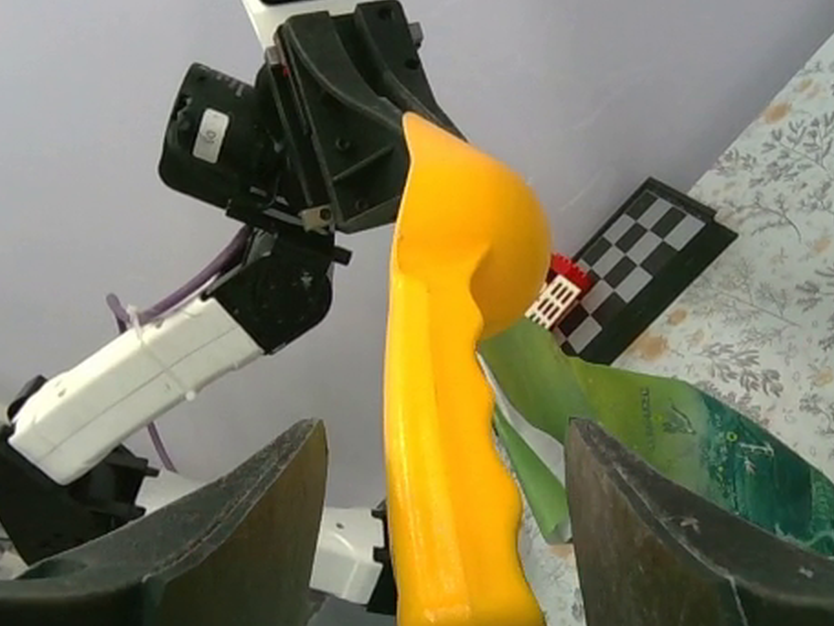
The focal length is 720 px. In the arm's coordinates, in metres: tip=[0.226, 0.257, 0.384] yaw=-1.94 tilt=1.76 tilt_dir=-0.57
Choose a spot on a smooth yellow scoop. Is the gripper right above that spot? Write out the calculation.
Smooth yellow scoop: at (465, 584)
Where the gripper would land: (445, 433)
Error right in the image ≈ 0.011 m
Error up in the image ≈ -0.047 m
Image right, in the arm's axes = (cos(yaw), sin(yaw)) = (cos(-1.94), sin(-1.94)) = (-0.361, -0.933)
Image up, in the arm's axes = (-sin(yaw), cos(yaw)) = (0.933, -0.361)
Move = error right × image right + error up × image up = 0.011 × (-0.361, -0.933) + (-0.047) × (0.933, -0.361) = (-0.048, 0.007) m
New position = tip + move = (0.226, 0.257) + (-0.048, 0.007) = (0.178, 0.264) m
Distance to move = √((-0.048)² + 0.007²) = 0.049 m
Lined up (within 0.02 m)? 0.049 ≥ 0.02, so no
